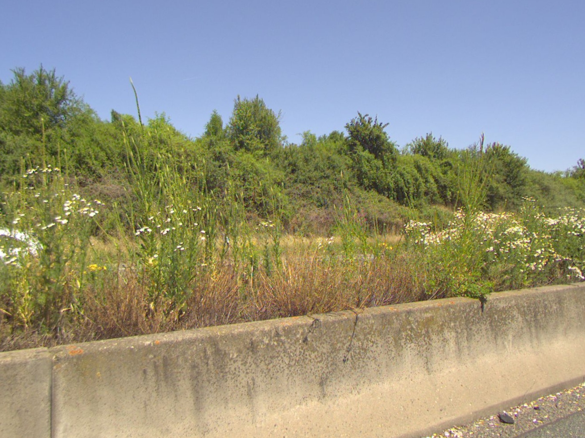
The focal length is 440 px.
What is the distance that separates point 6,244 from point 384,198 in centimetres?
3654

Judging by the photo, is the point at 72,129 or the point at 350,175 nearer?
the point at 72,129

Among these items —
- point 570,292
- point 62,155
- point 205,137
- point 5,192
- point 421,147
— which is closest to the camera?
point 5,192

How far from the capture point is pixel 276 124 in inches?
1549

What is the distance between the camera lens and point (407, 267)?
4088mm

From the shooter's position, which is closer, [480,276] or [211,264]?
[211,264]

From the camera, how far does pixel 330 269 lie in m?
3.89

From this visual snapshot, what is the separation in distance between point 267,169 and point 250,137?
12.2ft

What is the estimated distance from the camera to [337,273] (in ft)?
12.5

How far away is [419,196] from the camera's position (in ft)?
137

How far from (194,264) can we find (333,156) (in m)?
33.2

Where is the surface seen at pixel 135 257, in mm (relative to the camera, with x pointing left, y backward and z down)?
(1108, -3010, 263)

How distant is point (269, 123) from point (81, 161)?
52.6ft

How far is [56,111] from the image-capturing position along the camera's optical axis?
26.4 m

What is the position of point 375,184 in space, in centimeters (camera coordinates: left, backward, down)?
(-699, -3824, -282)

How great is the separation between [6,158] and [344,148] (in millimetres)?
37357

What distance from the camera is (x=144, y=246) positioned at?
3.04 meters

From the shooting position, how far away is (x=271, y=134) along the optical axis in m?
36.3

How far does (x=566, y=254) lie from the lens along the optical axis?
19.3ft

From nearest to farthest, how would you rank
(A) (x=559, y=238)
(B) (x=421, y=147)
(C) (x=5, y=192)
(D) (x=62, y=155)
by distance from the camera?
(C) (x=5, y=192) → (A) (x=559, y=238) → (D) (x=62, y=155) → (B) (x=421, y=147)

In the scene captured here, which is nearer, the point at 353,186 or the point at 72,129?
the point at 72,129

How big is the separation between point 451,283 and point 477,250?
1058 mm

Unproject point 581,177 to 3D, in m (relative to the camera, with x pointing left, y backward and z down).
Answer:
(-36.74, -59.86, -5.17)
